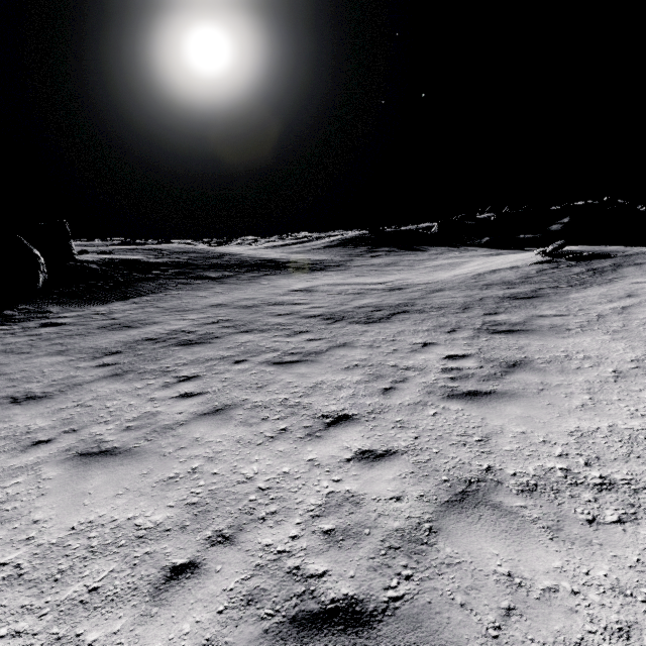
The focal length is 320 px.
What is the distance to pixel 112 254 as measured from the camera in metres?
28.2

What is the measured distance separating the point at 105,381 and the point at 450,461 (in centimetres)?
784

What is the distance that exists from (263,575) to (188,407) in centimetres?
392

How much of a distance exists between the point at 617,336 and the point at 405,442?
251 inches

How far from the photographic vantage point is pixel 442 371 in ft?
21.4

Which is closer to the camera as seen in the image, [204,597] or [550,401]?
[204,597]

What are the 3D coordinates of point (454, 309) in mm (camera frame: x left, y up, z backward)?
(-4696, 486, -11516)

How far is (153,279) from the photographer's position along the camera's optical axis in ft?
72.0

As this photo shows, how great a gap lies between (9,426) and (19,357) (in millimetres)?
5750

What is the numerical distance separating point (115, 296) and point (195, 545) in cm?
1913

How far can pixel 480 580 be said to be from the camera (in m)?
2.43

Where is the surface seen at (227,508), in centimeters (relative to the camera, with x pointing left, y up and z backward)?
(101, -196, -341)

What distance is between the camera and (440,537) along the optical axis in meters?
2.83

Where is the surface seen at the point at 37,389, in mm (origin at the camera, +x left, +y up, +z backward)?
(6735, -1562, -7629)

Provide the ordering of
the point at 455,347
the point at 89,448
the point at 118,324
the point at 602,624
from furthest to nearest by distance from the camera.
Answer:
1. the point at 118,324
2. the point at 455,347
3. the point at 89,448
4. the point at 602,624

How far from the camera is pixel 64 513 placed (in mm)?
3572

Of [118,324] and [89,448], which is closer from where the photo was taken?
[89,448]

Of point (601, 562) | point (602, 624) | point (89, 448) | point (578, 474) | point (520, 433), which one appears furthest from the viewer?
point (89, 448)

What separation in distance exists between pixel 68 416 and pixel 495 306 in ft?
39.9

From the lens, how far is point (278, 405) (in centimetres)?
572

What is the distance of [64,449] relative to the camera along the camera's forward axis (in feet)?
16.1

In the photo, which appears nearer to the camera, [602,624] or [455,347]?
[602,624]

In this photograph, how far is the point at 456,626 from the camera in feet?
7.07
